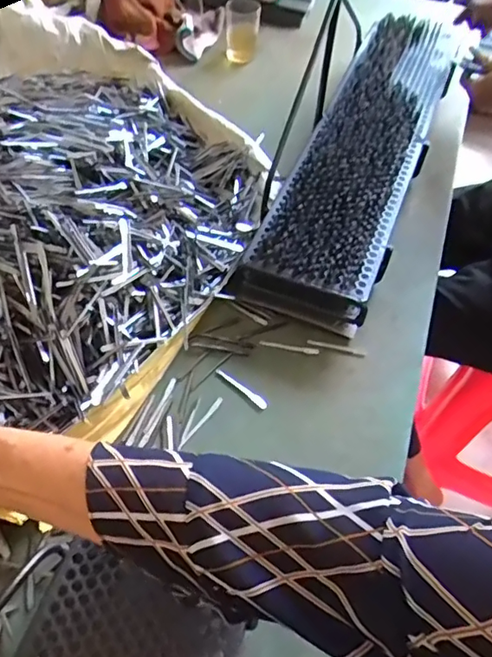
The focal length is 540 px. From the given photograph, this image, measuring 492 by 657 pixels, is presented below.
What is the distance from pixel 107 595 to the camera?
1.306 ft

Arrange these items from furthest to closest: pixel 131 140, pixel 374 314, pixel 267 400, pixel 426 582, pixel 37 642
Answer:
1. pixel 131 140
2. pixel 374 314
3. pixel 267 400
4. pixel 37 642
5. pixel 426 582

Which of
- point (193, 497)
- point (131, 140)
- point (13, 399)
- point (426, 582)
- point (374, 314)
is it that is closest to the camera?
point (426, 582)

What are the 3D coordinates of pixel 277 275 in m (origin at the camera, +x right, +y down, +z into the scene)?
(0.035, -0.059, 0.595)

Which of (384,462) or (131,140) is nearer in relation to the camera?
(384,462)

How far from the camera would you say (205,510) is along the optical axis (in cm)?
30.3

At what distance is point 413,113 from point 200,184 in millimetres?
316

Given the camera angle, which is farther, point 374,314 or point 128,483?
point 374,314

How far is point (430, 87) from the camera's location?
873 mm

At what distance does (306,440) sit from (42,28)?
2.400 feet

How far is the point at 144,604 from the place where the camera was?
396 millimetres

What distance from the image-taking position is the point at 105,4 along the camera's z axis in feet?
3.229

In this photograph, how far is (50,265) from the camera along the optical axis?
515 millimetres

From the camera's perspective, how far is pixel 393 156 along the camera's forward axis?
2.340 feet

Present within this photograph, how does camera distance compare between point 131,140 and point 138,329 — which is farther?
point 131,140

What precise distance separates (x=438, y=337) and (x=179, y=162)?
18.30 inches

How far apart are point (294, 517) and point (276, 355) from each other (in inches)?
12.05

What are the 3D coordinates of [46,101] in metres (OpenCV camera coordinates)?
(-0.254, -0.289, 0.689)

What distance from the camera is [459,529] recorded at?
26.2cm

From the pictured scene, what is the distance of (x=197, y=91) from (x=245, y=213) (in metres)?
0.372

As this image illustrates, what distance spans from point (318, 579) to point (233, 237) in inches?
17.97

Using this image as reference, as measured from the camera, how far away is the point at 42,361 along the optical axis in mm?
494

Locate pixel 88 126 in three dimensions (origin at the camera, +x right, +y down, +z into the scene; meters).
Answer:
(-0.202, -0.259, 0.694)
